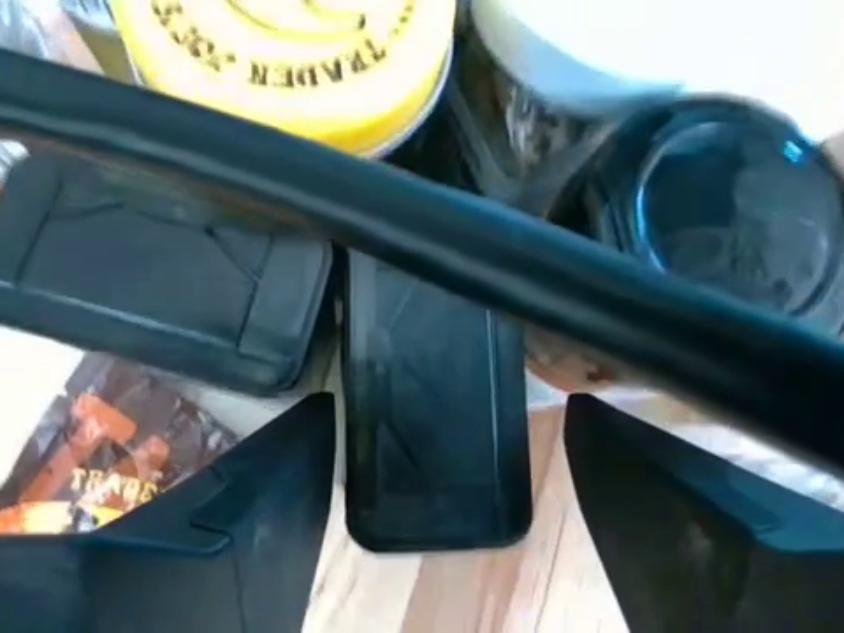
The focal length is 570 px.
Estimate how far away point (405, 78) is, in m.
0.078
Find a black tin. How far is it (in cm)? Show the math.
Location: (433, 405)
Edges: (347, 402), (525, 398)
Apparent size = sqrt((525 - 347)**2 + (402 - 398)**2) = 178 px
Actual size ~ 3.0 cm
Depth = focal length * actual size / apparent size = 570 * 3.0 / 178 = 9.6 cm
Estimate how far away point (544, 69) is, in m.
0.088
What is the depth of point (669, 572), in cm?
7.2
